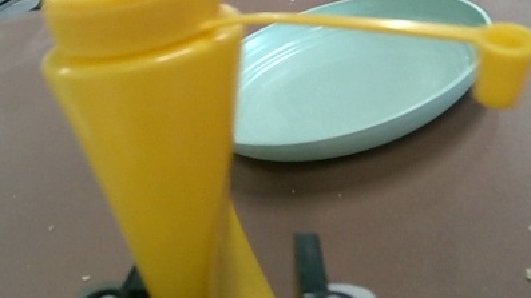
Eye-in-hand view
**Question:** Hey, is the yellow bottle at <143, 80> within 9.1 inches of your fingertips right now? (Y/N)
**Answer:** Y.

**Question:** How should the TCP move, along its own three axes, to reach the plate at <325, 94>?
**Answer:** 1.9 inches to the right; 1.0 inches up; 7.0 inches forward.

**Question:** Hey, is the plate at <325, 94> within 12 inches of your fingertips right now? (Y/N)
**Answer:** Y.

